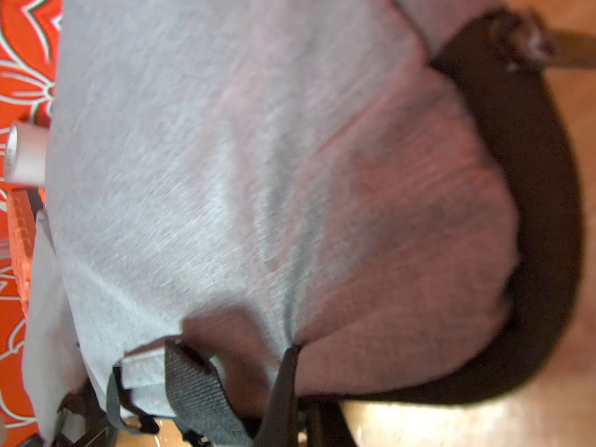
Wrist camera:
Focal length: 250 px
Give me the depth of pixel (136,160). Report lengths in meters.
0.146
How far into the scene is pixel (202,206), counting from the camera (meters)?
0.117
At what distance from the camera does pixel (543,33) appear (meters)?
0.062
